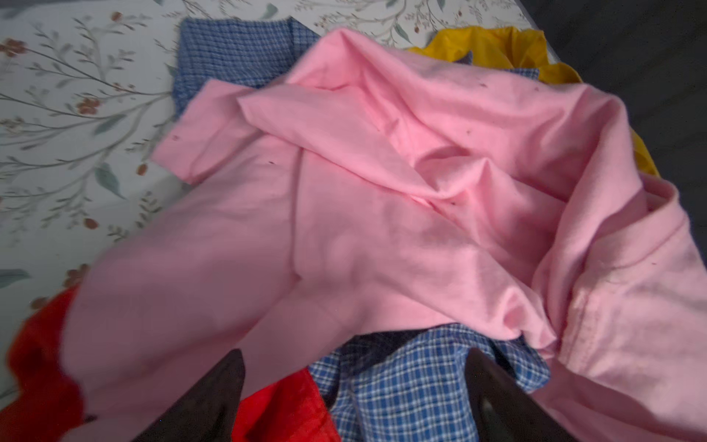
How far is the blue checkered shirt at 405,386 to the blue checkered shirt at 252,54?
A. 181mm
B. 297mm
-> B
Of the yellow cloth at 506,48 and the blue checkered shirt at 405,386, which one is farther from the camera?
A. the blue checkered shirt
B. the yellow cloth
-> B
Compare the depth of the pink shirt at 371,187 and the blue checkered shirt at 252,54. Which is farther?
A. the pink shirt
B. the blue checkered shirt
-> B
